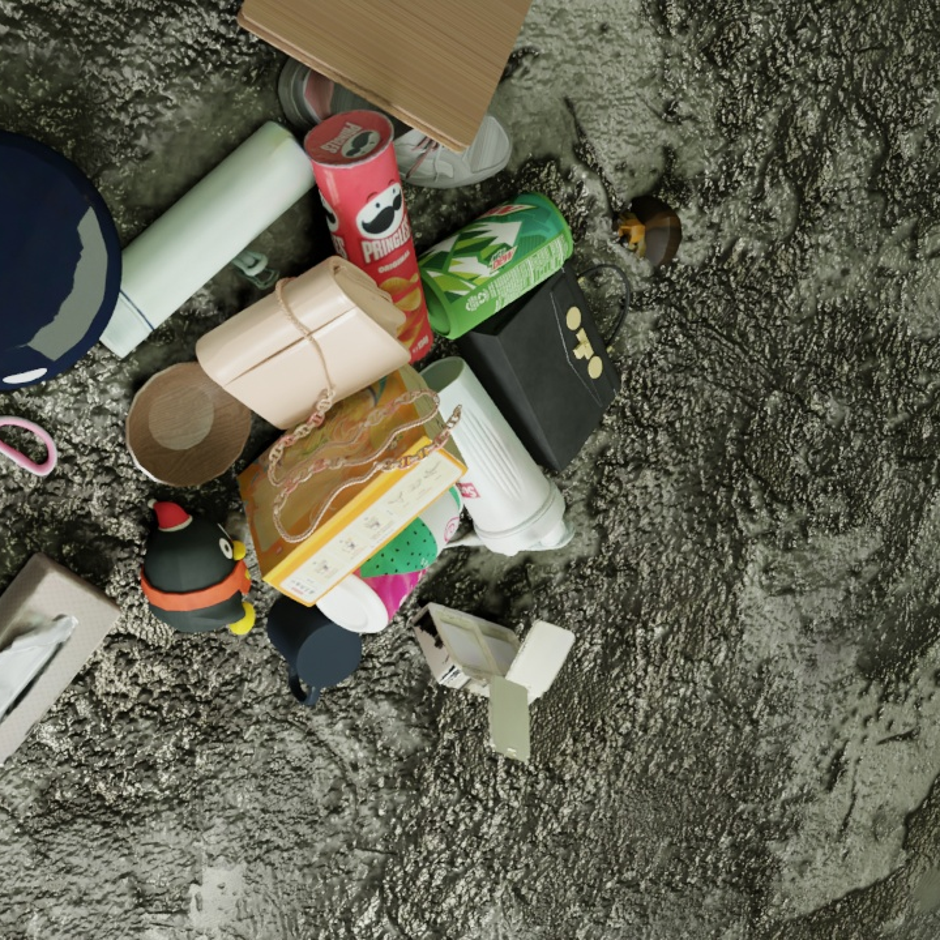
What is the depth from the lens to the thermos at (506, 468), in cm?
120.1
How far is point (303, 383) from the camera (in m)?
0.925
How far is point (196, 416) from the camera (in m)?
1.056
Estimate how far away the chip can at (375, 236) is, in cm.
103.6
